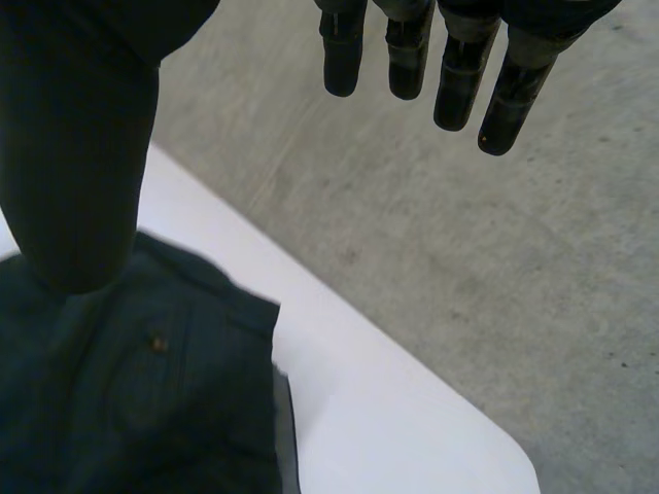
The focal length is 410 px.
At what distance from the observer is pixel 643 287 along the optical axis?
1.915 ft

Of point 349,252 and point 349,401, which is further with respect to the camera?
point 349,252

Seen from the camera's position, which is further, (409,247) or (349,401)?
(409,247)

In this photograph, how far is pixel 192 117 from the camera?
0.771m

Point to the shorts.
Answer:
(134,390)

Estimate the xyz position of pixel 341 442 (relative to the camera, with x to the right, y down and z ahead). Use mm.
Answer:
(17, 212, 431)

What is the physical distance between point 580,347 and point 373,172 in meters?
0.426

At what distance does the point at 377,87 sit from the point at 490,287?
14.58 inches

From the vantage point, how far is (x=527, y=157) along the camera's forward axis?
0.603 m

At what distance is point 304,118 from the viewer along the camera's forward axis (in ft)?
2.303

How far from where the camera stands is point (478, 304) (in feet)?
2.174

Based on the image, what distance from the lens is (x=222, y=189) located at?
0.778 metres

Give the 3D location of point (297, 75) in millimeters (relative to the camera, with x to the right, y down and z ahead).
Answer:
(-49, -288, 693)

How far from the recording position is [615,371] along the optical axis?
0.615 meters

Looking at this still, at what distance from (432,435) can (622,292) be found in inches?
13.81

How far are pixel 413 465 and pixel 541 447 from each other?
0.331 metres

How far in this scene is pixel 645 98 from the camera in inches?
21.50
